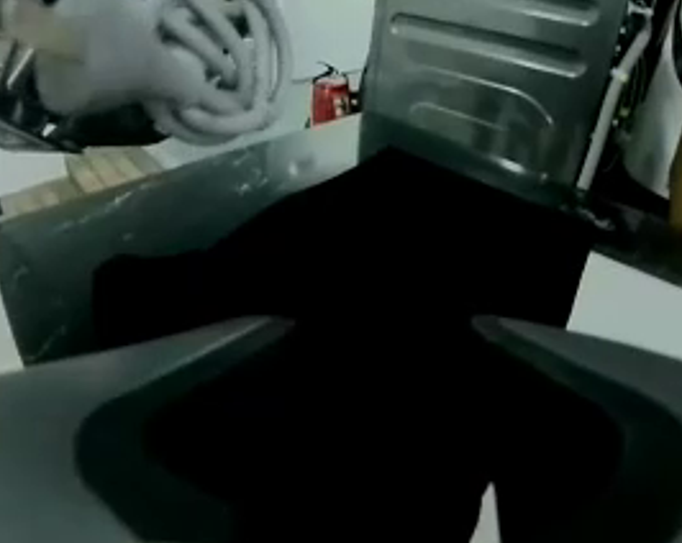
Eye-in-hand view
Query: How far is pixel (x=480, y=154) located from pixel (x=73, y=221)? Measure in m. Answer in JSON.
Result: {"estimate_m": 0.457}
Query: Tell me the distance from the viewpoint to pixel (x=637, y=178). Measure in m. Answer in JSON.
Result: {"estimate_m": 1.036}
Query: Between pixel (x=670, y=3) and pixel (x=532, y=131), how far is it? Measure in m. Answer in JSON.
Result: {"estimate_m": 1.044}
